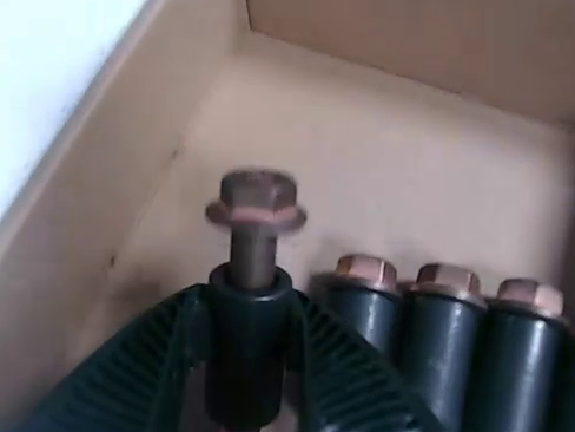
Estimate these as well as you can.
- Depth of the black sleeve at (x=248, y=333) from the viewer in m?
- 0.117 meters
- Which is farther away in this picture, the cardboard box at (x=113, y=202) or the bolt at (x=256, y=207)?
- the cardboard box
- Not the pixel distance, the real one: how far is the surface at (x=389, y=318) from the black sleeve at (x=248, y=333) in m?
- 0.044 meters
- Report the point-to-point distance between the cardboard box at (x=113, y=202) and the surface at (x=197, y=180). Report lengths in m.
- 0.032 meters
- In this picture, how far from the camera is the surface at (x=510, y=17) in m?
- 0.162 meters
